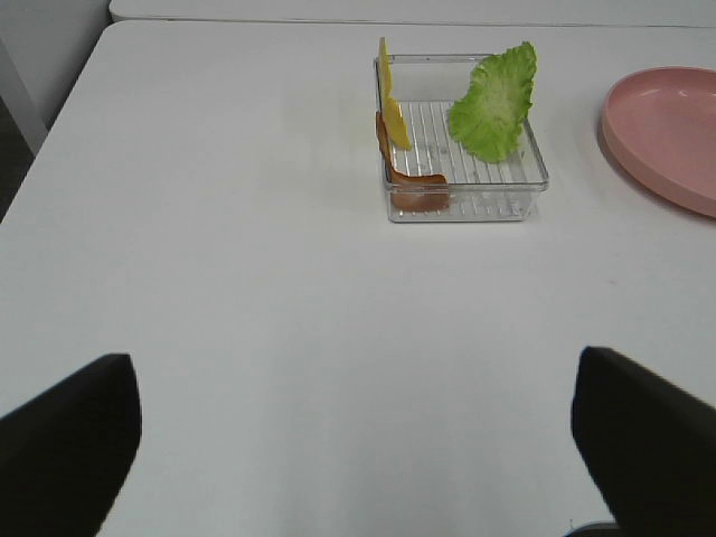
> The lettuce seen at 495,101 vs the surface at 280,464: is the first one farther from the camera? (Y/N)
Y
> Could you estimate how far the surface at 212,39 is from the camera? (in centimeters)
It's 65.1 centimeters away.
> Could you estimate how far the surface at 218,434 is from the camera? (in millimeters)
It's about 351 millimeters away.
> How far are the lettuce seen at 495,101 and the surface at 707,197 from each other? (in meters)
Around 0.193 meters.
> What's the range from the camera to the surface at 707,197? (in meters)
Somewhere near 0.459 meters.
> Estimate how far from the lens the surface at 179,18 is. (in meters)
It's 0.680 meters away.
